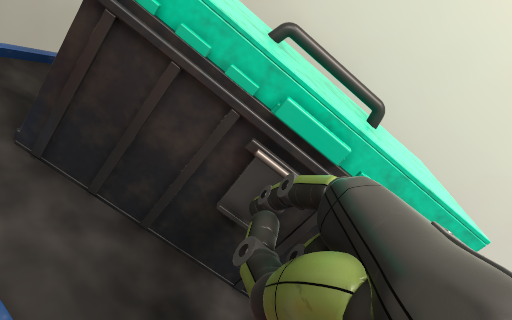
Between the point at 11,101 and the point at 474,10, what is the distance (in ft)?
1.810

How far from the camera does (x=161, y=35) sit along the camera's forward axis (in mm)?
211

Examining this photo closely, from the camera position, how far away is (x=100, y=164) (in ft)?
0.839

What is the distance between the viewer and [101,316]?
0.206 meters

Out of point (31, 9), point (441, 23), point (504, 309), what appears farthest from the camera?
point (31, 9)

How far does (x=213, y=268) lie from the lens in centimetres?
29.0

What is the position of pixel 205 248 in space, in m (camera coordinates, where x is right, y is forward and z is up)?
(-0.044, 0.281, -0.076)

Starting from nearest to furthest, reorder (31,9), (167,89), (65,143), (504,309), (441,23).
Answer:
(504,309) < (167,89) < (65,143) < (441,23) < (31,9)

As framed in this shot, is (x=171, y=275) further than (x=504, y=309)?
Yes

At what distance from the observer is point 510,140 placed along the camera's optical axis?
1.450 feet

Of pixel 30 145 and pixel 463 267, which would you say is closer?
pixel 463 267

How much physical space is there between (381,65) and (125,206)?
1.364 feet

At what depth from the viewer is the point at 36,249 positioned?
0.209 meters

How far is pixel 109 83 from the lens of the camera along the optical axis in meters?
0.228

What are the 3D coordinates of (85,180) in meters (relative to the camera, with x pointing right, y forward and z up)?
(-0.138, 0.263, -0.017)

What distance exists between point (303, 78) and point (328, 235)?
0.133 metres

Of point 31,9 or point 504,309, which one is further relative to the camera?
point 31,9

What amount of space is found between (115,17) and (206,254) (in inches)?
7.66

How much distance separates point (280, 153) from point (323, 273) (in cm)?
14.6

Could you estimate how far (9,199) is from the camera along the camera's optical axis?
221 millimetres

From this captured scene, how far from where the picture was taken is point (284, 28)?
271 mm

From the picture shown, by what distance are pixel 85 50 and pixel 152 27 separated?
49 millimetres

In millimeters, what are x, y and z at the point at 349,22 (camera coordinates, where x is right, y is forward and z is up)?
(145, 506, 213)
